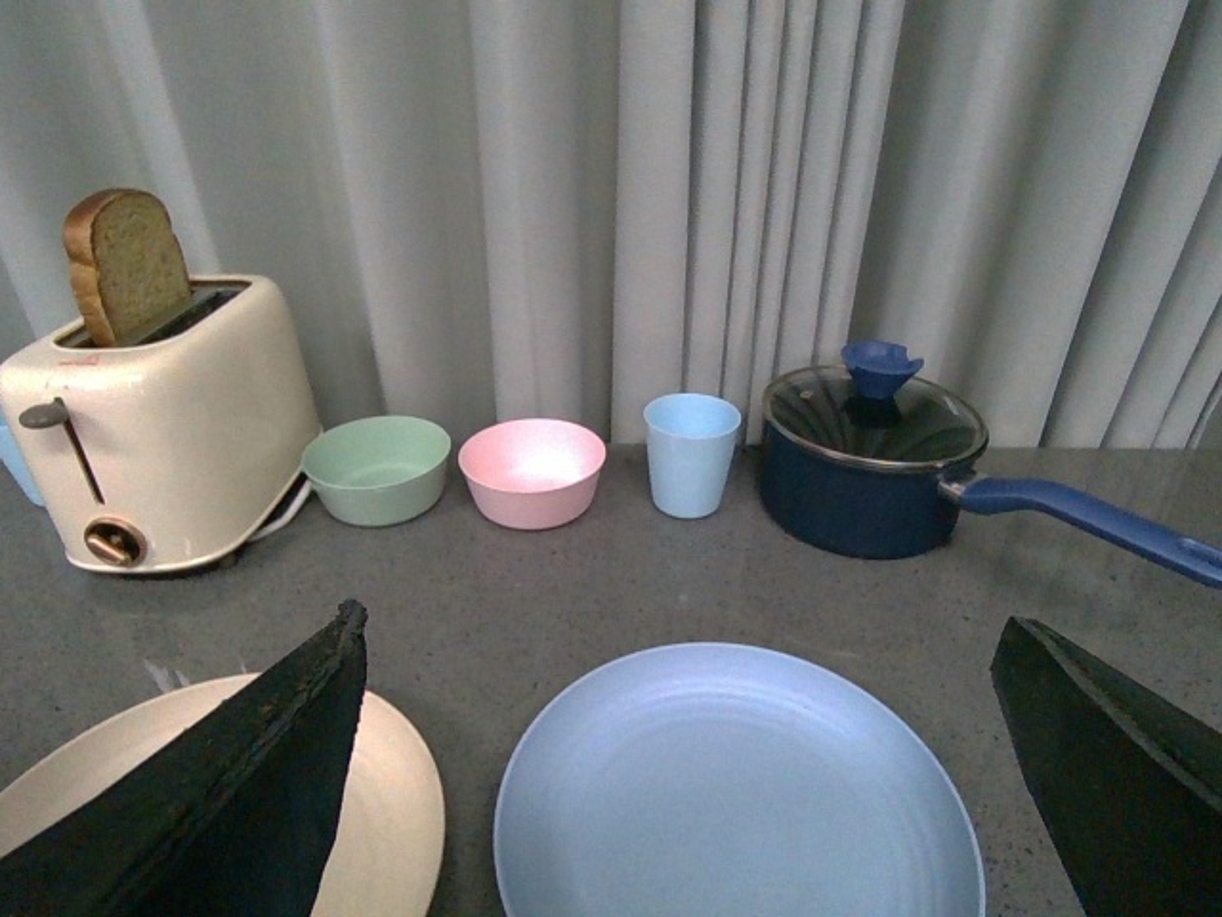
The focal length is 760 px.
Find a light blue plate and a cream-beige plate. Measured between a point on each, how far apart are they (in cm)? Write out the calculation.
Light blue plate: pixel (736, 791), depth: about 39.3 cm
Cream-beige plate: pixel (403, 805), depth: about 36.6 cm
Offset across the image: about 16.5 cm
Depth offset = 39.3 - 36.6 = 2.7 cm
Straight-line distance = sqrt(offset across the image^2 + depth offset^2) = sqrt(16.5^2 + 2.7^2) = 16.7 cm
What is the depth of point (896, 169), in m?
0.614
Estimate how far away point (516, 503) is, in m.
0.576
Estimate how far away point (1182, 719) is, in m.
0.077
